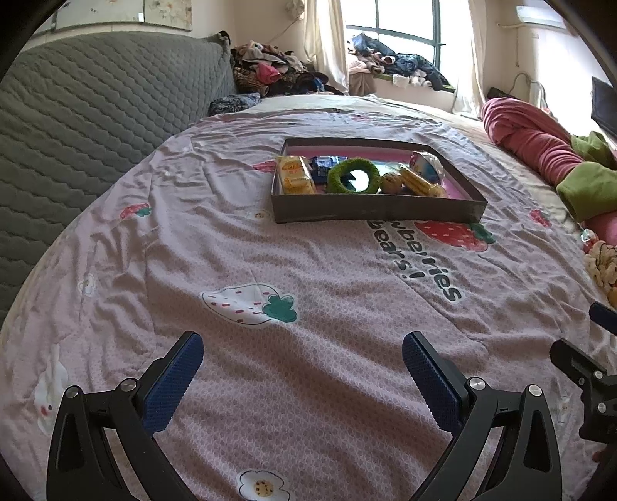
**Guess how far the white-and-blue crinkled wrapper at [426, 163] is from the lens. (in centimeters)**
Its depth is about 30.7 cm.

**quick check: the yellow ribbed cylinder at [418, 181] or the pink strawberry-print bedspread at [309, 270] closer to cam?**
The pink strawberry-print bedspread.

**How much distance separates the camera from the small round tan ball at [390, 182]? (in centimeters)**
About 29.7 cm from the camera.

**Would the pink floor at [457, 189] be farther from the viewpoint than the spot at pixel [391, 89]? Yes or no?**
no

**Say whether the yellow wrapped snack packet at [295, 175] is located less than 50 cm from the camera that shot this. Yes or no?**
yes

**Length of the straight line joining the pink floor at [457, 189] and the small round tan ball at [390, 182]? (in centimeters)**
Roughly 14.8 cm.

